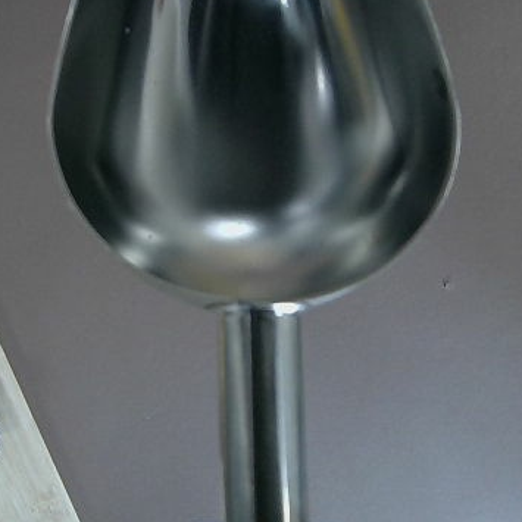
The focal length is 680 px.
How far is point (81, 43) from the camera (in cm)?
15.6
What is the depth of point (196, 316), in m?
0.416
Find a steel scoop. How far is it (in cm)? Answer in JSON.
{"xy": [256, 111], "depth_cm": 14.5}
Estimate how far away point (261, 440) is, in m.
0.117
